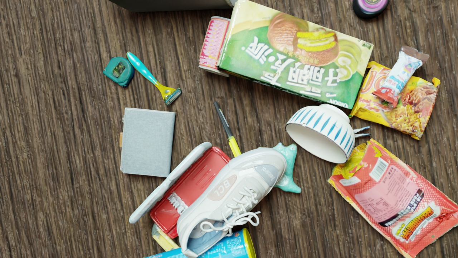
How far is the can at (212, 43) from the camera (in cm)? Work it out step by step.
Opposite edges: (214, 16), (213, 73)
True span: about 10.5 cm
Span in pixels = sqrt((214 - 213)^2 + (73 - 16)^2) = 57 px
Focal length: about 330 px
Depth = focal length * true span / span in pixels = 330 * 10.5 / 57 = 60.8 cm
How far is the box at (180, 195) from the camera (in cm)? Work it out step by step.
Opposite edges: (209, 142), (133, 223)
True span: about 20.6 cm
Span in pixels = sqrt((209 - 133)^2 + (223 - 142)^2) = 111 px
Depth = focal length * true span / span in pixels = 330 * 20.6 / 111 = 61.2 cm
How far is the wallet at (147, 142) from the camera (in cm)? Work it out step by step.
Opposite edges: (150, 109), (143, 175)
True span: about 13.2 cm
Span in pixels = sqrt((150 - 143)^2 + (175 - 109)^2) = 66 px
Depth = focal length * true span / span in pixels = 330 * 13.2 / 66 = 66.0 cm
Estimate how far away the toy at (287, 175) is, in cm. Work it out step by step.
Opposite edges: (281, 143), (284, 191)
True span: about 9.0 cm
Span in pixels = sqrt((284 - 281)^2 + (191 - 143)^2) = 48 px
Depth = focal length * true span / span in pixels = 330 * 9.0 / 48 = 61.9 cm
